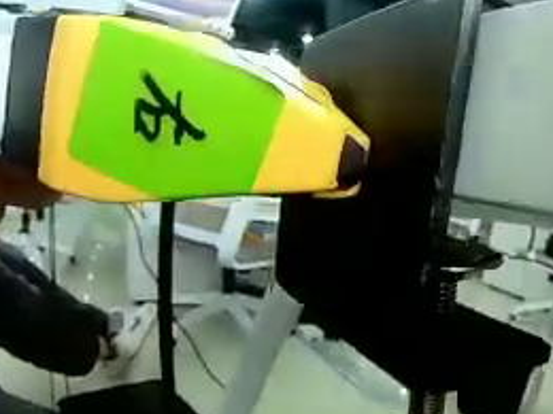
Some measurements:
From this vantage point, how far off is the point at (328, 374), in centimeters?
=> Roughly 153.0 cm.
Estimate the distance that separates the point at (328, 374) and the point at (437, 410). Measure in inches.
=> Roughly 61.4 in.
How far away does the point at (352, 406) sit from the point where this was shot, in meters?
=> Roughly 1.305 m.
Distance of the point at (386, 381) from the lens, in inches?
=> Roughly 59.2 in.
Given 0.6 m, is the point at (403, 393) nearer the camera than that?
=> No.
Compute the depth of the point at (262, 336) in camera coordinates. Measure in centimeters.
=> Roughly 70.7 cm.
